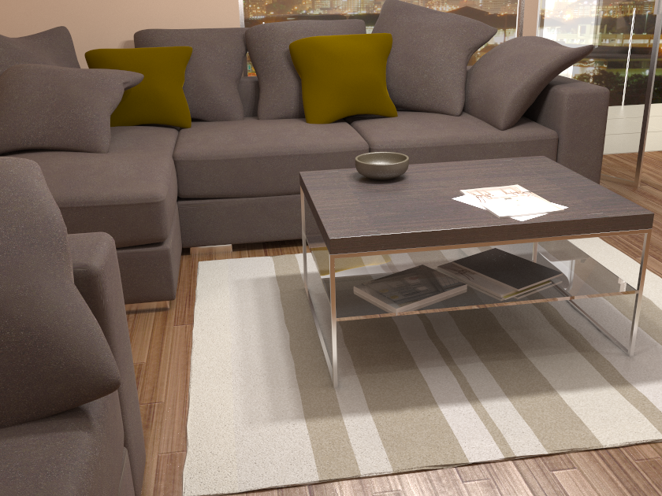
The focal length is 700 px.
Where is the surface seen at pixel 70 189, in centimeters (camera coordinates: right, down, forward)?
(-107, -24, 286)

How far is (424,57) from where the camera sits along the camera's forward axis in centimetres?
405

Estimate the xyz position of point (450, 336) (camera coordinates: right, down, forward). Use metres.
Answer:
(0.47, 0.35, 2.75)

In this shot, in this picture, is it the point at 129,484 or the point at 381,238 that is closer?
the point at 129,484

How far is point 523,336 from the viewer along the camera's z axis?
8.94 ft

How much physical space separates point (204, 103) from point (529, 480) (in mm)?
2992

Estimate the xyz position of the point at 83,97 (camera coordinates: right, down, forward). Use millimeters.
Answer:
(-1203, -735, 3389)

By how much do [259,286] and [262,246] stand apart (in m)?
0.56

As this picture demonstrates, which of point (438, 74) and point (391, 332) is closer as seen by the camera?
point (391, 332)

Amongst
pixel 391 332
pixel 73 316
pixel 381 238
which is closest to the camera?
pixel 73 316

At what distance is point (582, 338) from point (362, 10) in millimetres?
2965

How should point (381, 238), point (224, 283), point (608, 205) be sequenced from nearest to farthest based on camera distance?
point (381, 238) → point (608, 205) → point (224, 283)

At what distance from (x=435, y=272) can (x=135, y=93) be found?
7.33 ft

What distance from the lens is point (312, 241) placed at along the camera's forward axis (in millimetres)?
3032

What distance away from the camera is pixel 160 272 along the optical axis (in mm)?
2958

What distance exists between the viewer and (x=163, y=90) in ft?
13.1

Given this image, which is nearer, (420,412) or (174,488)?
(174,488)

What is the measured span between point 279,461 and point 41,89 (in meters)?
2.32

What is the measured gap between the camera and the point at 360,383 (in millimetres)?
2436

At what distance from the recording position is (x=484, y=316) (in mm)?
2889

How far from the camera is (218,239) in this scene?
3.63 m

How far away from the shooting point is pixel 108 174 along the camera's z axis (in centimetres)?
301

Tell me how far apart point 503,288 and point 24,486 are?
177 cm
